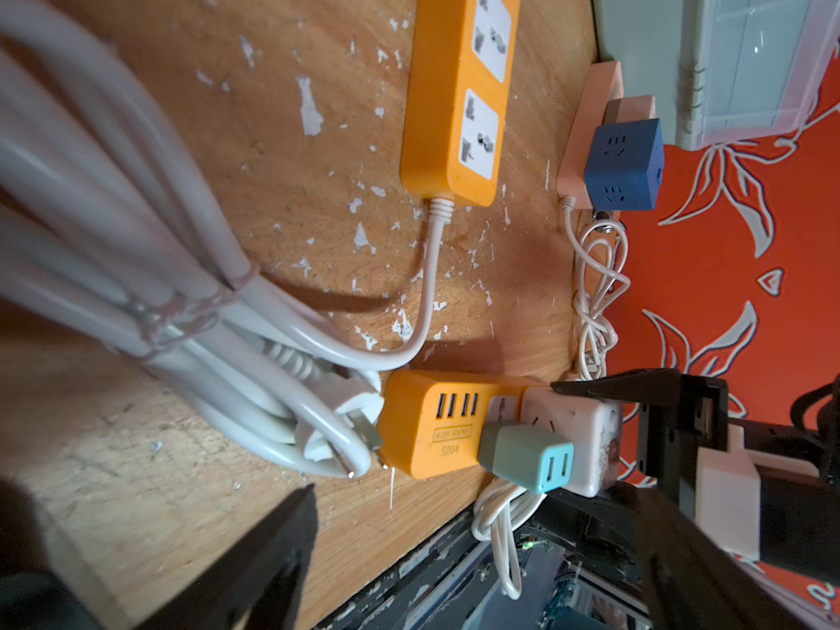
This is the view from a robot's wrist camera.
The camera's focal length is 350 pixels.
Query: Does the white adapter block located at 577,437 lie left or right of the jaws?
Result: It's right for the white adapter block located at 577,437.
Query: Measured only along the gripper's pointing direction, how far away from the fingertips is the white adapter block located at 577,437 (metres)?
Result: Roughly 0.099 m ahead of the tips.
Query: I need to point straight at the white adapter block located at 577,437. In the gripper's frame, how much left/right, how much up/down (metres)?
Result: Aligning the claw with the white adapter block located at 577,437 in the end effector's frame takes 0.066 m to the right and 0.080 m down.
